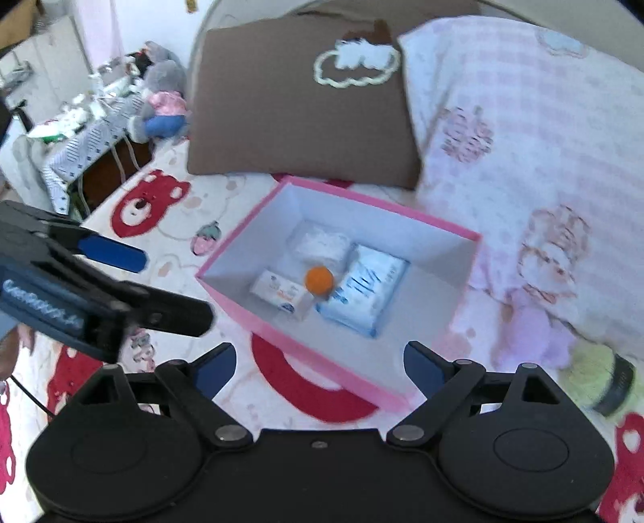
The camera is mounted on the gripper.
Query: Which way across the photo must the orange egg-shaped sponge be dragged so that it reaches the purple plush toy? Answer right or left.
Result: Right.
Query: Does the orange egg-shaped sponge measure under 2 centimetres across? Yes or no?
Result: No.
Query: With respect to the large pink-and-white pillow seen at x=528, y=122, where is the brown pillow seen at x=262, y=111 in depth from the camera: closer or farther?
Result: Farther.
Query: Using the orange egg-shaped sponge as the anchor, say whether the large pink-and-white pillow seen at x=528, y=122 is right or left of it in the image.
Result: Right.
Query: Which way across the photo must the pink box seen at x=439, y=249 be dragged so that it reaches the brown pillow seen at x=262, y=111? Answer right or left.
Result: Left.
Query: Okay, so there's the pink box seen at x=439, y=249. Is the large pink-and-white pillow seen at x=528, y=122 closer to the camera than that, or farther?
Result: Closer.
Query: Is the pink box seen at x=439, y=249 located up or down from the large pink-and-white pillow seen at x=528, y=122, as seen in the picture?
Result: Down.
